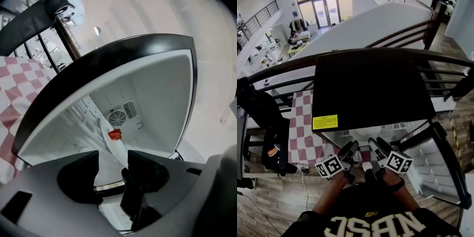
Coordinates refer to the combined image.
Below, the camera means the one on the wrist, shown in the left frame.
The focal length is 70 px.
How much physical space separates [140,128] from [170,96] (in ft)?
0.934

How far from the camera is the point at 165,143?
269 millimetres

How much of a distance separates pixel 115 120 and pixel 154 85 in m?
0.206

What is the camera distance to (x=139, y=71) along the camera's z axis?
0.630 ft

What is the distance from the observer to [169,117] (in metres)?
0.176

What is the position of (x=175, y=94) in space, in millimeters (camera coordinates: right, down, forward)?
(119, -50, 119)

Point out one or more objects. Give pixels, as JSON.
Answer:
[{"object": "red strawberry", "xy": [115, 135]}, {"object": "white plate", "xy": [113, 149]}]

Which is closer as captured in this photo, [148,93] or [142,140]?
[148,93]

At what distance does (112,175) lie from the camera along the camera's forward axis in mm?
292

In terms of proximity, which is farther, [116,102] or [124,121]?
[124,121]

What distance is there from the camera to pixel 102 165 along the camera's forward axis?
35.0 cm

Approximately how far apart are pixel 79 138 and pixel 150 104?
361 mm

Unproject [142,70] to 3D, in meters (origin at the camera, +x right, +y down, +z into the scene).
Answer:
(0.072, -0.139, 0.174)

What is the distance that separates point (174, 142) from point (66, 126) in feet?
1.439

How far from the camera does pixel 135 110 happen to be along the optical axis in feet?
1.070

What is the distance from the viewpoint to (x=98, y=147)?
0.393 metres

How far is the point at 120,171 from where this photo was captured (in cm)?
29.1

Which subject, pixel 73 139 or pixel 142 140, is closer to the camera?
pixel 73 139
